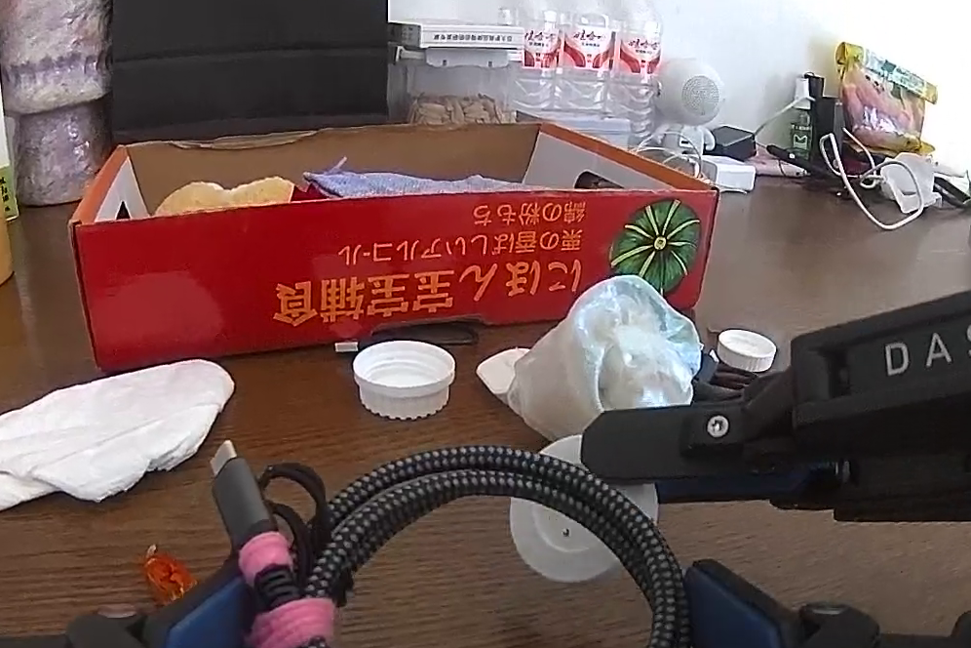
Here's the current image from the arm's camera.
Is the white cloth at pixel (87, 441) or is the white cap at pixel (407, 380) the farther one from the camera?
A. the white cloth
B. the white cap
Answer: B
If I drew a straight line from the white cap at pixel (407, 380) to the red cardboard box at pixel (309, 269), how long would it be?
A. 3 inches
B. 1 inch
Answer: A
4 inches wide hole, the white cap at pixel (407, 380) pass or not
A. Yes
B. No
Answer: A
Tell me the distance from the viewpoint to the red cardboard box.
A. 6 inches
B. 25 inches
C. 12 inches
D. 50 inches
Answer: C
